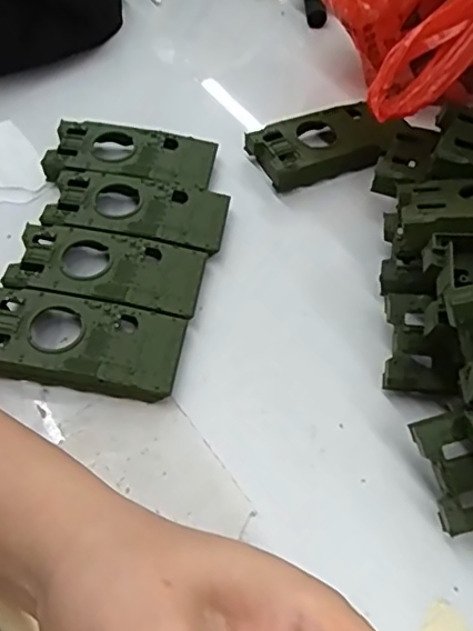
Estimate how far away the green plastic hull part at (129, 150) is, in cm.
39.9
